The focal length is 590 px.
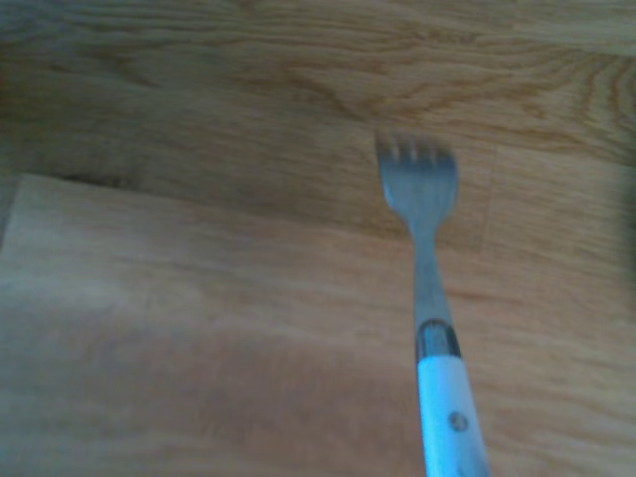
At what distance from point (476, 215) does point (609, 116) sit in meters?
0.076

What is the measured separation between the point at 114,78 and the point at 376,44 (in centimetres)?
11.8

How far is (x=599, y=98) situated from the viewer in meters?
0.273

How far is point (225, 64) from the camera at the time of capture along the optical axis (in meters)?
0.270

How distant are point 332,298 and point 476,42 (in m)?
0.135

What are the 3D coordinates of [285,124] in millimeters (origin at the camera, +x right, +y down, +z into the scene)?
(-18, -53, 268)

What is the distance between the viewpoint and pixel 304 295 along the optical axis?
25.9 cm

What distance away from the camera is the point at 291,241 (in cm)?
26.3

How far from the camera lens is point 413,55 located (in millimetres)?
273

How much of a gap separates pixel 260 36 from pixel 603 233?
0.576ft

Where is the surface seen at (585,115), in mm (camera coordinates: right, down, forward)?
(117, -57, 272)

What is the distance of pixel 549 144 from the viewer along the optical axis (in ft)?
0.884

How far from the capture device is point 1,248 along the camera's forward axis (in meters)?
0.250

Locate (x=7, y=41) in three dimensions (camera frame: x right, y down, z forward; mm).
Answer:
(-143, -90, 268)

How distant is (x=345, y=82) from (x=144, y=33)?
9.3 cm

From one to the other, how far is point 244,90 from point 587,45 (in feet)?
0.522

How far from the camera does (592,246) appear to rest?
0.261 meters

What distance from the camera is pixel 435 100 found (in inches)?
10.67
